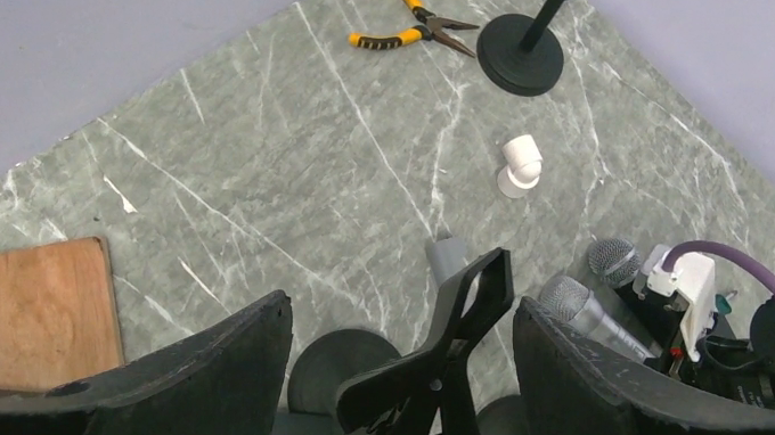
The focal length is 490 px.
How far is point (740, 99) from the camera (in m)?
0.64
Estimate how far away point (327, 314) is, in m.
0.46
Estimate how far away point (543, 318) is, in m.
0.12
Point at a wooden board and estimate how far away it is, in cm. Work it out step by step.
Pixel: (30, 322)
Edge pixels: (14, 251), (35, 389)
Apparent size = sqrt((35 - 14)^2 + (389 - 251)^2) = 140 px
Actual size ≈ 11.6 cm
Depth = focal length * actual size / apparent size = 490 * 11.6 / 140 = 40.6 cm
